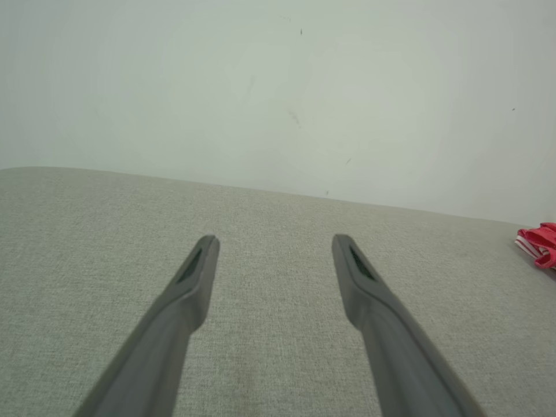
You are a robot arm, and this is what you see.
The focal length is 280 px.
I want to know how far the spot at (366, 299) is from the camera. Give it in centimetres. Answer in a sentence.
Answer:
The camera sees the spot at (366, 299) at a depth of 7.7 cm.
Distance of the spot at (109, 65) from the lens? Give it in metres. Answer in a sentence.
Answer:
In camera coordinates, the spot at (109, 65) has a depth of 0.569 m.
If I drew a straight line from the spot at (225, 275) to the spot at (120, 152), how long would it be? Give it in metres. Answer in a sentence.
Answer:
The actual distance between the spot at (225, 275) and the spot at (120, 152) is close to 0.545 m.
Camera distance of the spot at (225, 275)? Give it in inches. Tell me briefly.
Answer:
The spot at (225, 275) sits 9.9 in from the camera.
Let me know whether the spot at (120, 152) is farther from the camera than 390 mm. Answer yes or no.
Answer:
Yes
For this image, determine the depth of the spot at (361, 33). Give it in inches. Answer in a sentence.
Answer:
From the viewpoint of this photo, the spot at (361, 33) is 23.7 in away.
